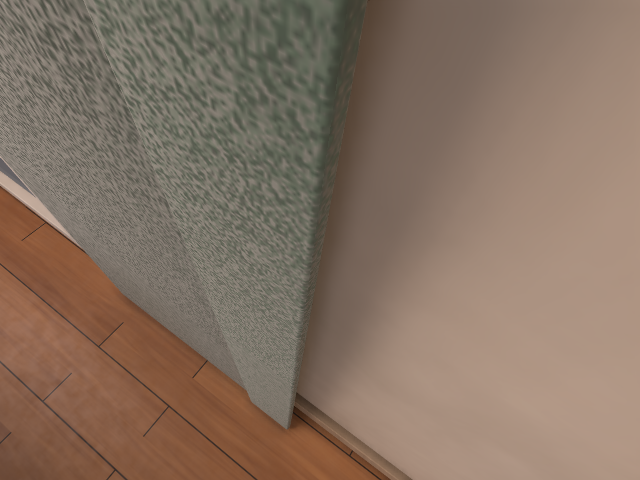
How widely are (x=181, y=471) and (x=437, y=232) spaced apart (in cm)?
136.4

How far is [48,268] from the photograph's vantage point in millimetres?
1638

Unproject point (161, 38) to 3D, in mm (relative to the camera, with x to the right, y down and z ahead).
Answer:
(-82, -105, 201)

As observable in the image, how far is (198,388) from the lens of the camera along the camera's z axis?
144.5 cm

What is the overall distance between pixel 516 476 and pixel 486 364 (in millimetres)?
372

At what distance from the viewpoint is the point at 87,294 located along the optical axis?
62.77 inches

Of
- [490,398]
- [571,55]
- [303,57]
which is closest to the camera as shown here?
[303,57]

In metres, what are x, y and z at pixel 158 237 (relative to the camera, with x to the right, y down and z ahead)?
(-0.244, -0.004, 0.584)

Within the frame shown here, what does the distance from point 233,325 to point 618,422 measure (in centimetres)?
50.0

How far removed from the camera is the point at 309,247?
273 mm

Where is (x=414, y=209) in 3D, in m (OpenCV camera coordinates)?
(0.085, -0.027, 0.348)

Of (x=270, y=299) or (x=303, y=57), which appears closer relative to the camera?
(x=303, y=57)

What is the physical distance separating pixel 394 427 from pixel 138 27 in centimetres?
96.2

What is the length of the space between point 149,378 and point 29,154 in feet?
3.312

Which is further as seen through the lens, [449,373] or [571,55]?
[449,373]

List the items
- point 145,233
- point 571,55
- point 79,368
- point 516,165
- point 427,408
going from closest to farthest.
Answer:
point 571,55 < point 516,165 < point 145,233 < point 427,408 < point 79,368

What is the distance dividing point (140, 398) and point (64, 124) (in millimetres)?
1238

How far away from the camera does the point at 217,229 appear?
35.3cm

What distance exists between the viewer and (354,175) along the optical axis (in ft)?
1.192

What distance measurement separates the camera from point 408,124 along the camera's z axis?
287 millimetres

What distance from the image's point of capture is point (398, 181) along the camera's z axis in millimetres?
335

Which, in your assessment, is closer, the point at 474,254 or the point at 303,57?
the point at 303,57

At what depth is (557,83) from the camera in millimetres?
211
